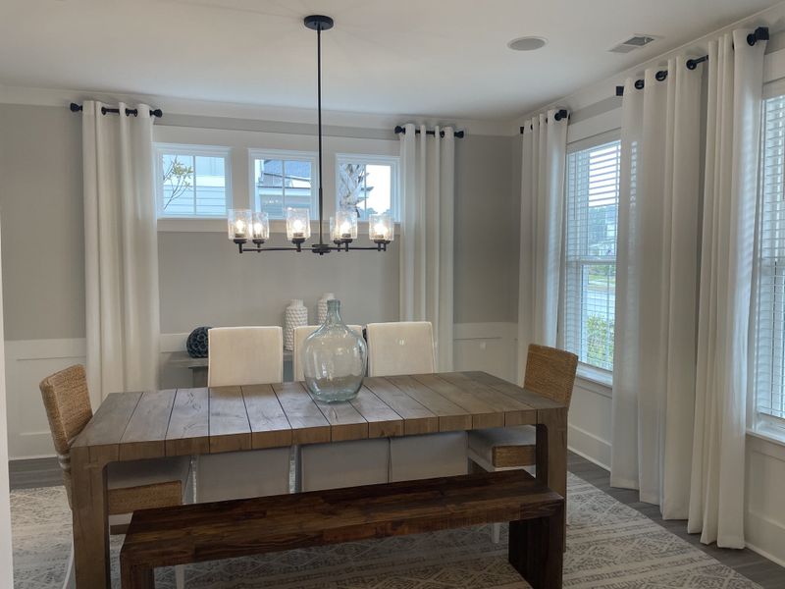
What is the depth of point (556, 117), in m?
4.461
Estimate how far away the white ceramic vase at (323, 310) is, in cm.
484.0
